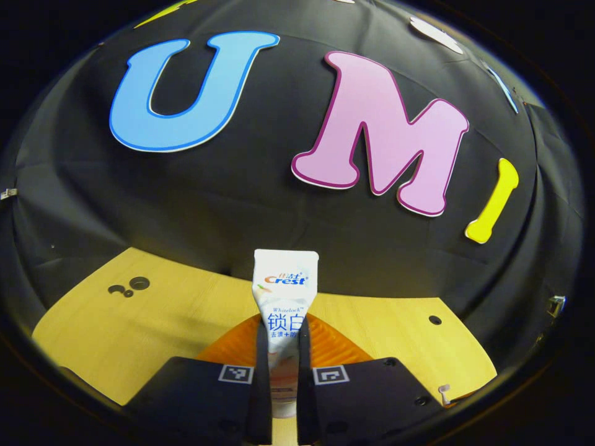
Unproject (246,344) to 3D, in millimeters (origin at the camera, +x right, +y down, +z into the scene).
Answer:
(-28, 78, 90)

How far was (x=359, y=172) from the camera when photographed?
0.335 meters

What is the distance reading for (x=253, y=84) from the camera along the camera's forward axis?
0.250m

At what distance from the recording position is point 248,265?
441 millimetres

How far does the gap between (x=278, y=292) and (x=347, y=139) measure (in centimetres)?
29.9

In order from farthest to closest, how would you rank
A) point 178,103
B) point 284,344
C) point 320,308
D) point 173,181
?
point 320,308, point 173,181, point 178,103, point 284,344

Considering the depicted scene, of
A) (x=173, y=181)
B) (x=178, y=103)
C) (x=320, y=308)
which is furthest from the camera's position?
(x=320, y=308)

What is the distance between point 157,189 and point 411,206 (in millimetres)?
532

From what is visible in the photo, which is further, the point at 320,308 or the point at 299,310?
the point at 320,308

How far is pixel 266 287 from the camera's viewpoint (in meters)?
0.125

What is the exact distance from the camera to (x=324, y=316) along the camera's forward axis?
411 mm

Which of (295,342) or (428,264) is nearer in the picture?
(295,342)

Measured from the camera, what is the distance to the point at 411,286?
19.62 inches

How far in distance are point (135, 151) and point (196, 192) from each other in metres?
0.180

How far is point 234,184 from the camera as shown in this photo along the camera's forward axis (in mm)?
336

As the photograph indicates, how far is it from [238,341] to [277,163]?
30.0cm

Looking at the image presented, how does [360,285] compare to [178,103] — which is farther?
[360,285]

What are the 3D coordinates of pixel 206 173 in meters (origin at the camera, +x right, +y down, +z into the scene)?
(-0.163, -0.104, 0.321)

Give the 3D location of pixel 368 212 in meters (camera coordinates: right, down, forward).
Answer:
(0.140, -0.025, 0.374)

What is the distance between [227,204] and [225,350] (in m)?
0.314

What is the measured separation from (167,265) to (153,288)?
104 millimetres

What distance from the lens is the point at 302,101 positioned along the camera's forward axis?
0.272 m

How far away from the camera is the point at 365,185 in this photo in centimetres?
34.7
